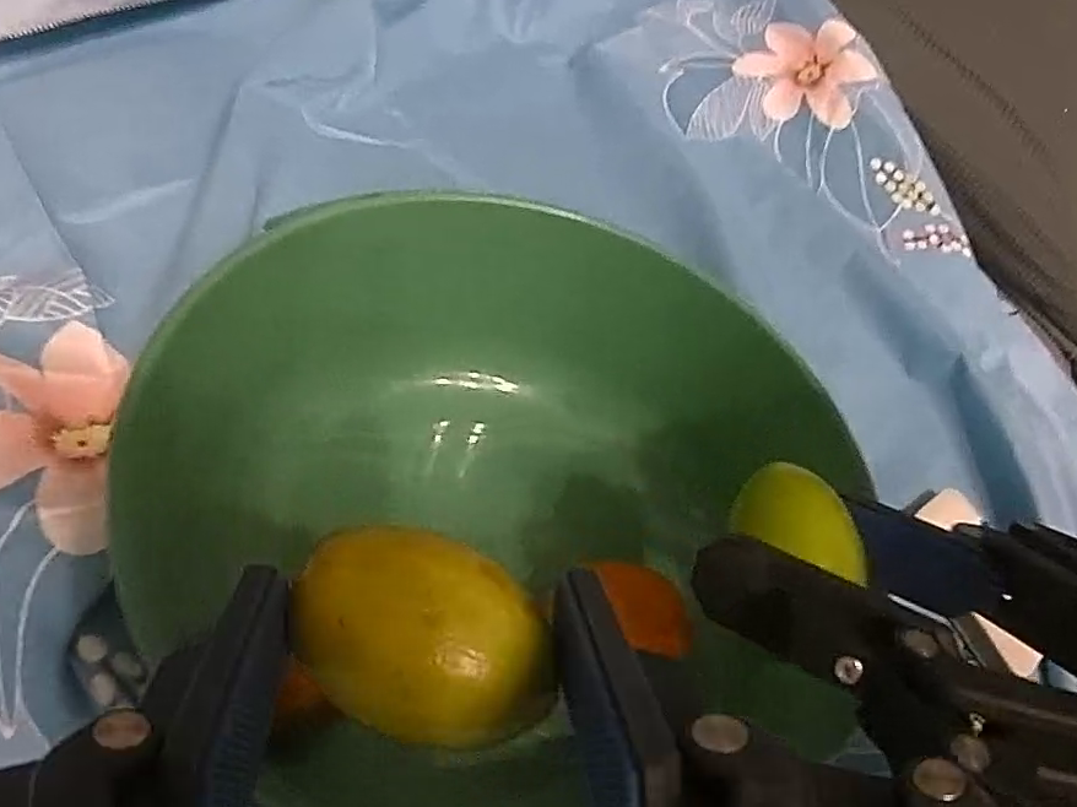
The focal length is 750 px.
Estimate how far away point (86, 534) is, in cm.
18.7
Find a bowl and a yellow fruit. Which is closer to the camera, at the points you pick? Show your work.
Bowl: at (233, 384), depth: about 21.4 cm
Yellow fruit: at (423, 654), depth: about 10.1 cm
Compare the depths: 10.1 < 21.4
Closer to the camera: yellow fruit
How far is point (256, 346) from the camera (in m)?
0.217
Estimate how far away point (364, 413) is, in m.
0.256
